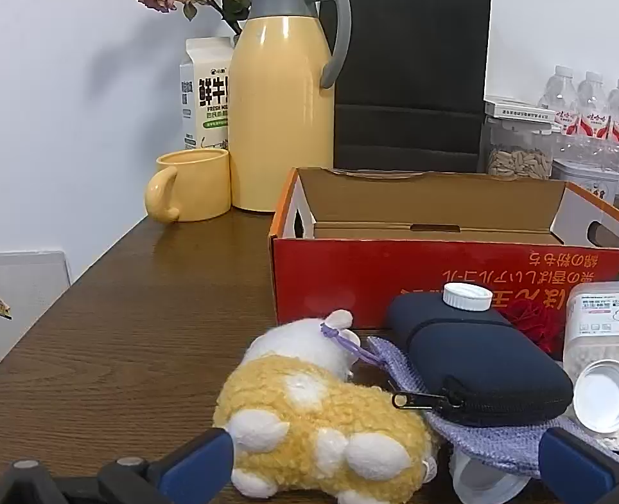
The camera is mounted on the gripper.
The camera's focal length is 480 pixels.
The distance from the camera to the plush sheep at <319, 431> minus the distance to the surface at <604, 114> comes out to -0.509 meters.
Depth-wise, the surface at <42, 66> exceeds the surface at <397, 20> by 0.205 meters.
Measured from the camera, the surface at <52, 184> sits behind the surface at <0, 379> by 0.634 meters.
